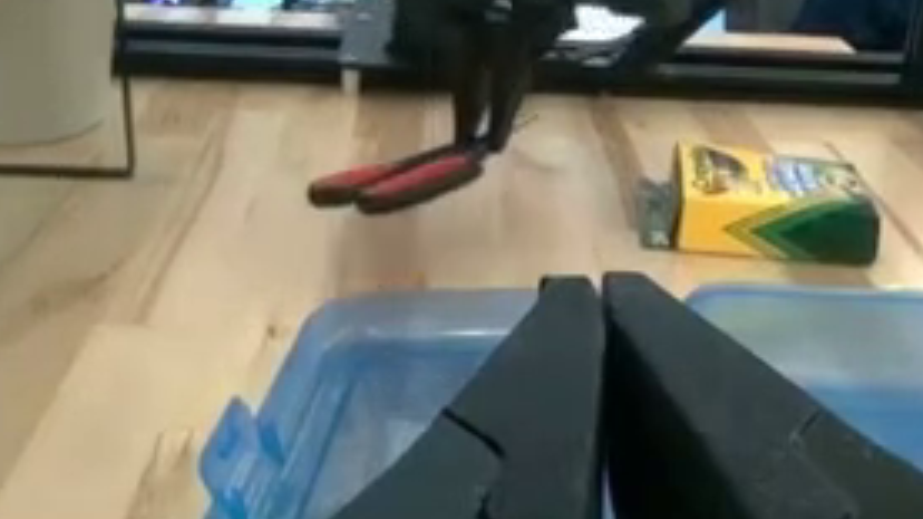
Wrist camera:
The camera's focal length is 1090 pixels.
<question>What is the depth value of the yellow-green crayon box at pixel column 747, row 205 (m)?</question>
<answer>Estimated at 0.545 m.</answer>
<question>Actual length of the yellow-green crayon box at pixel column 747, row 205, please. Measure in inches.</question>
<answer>It's 4.7 in long.</answer>
